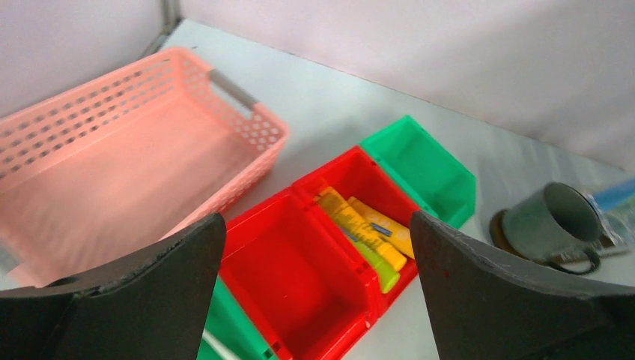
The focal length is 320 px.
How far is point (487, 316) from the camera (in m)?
0.081
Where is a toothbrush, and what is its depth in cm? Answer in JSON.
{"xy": [215, 341], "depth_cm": 30.8}
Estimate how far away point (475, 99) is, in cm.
67.0
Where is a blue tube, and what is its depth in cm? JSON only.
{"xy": [609, 198], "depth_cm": 45.2}
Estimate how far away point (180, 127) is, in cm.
46.5
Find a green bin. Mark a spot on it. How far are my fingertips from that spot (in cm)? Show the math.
Where the fingertips would meet: pixel (316, 222), depth: about 14.9 cm
Green bin: pixel (433, 178), depth: about 51.1 cm
Forward = object depth - fingertip depth = 51.1 - 14.9 = 36.2 cm
Right of the fingertips: about 18.1 cm
Down from the fingertips: about -2.3 cm
Total distance = sqrt(forward^2 + right^2 + down^2) = sqrt(36.2^2 + 18.1^2 + (-2.3)^2) = 40.5 cm
